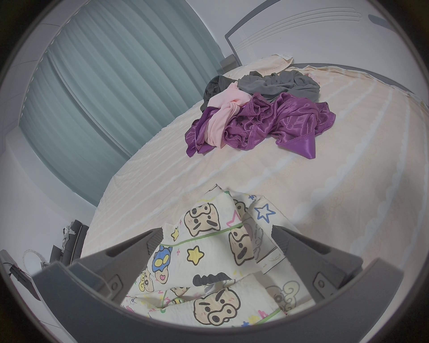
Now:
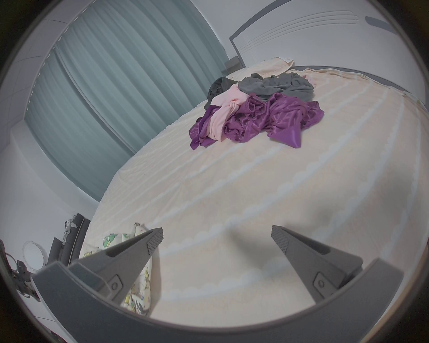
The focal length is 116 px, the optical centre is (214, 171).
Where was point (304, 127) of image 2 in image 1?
[317, 133]
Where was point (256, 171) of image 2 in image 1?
[266, 187]
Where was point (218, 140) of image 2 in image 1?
[217, 146]
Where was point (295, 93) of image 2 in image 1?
[302, 93]
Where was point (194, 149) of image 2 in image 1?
[190, 156]
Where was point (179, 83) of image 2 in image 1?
[174, 84]
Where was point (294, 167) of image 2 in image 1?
[310, 183]
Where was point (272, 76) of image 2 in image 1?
[273, 74]
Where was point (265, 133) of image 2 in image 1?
[273, 140]
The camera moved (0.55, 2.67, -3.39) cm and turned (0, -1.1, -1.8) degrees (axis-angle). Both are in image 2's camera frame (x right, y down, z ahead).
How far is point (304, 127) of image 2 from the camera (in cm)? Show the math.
Match in image 1: (317, 133)
Lens distortion: too large to triangulate
Depth by eye ≈ 18.9 cm
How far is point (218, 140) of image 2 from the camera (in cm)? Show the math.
Match in image 1: (217, 146)
Lens distortion: small
With the camera's turn undone = (217, 146) rotated by (0, 1.1, 1.8) degrees = (220, 146)
Disparity in y = 146 − 140 = 6 px, too small to triangulate
Depth by eye ≈ 32.1 cm
